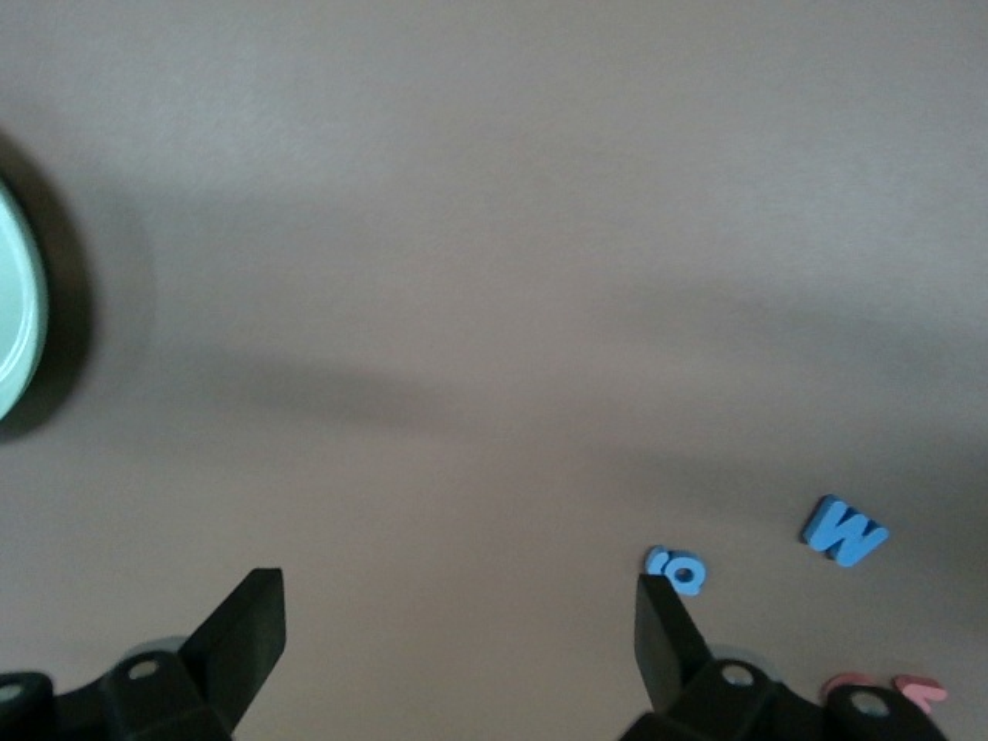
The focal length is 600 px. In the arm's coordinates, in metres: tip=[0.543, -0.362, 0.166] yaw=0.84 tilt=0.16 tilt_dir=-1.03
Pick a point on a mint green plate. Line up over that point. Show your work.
Mint green plate: pixel (22, 274)
Spot straight below the gripper: (494, 413)
Offset right in the picture ≈ -0.231 m
Offset up in the picture ≈ 0.081 m
Picture right, in the arm's axes = (cos(yaw), sin(yaw)) = (cos(0.84), sin(0.84)) = (0.667, 0.745)
Picture up, in the arm's axes = (-sin(yaw), cos(yaw)) = (-0.745, 0.667)
Move = offset right × picture right + offset up × picture up = -0.231 × (0.667, 0.745) + 0.081 × (-0.745, 0.667) = (-0.214, -0.118) m
Goal = tip + move = (0.543, -0.362) + (-0.214, -0.118) = (0.329, -0.480) m
Distance to move = √((-0.214)² + (-0.118)²) = 0.244 m
Lined up to begin with (within 0.02 m)? 0.244 ≥ 0.02, so no
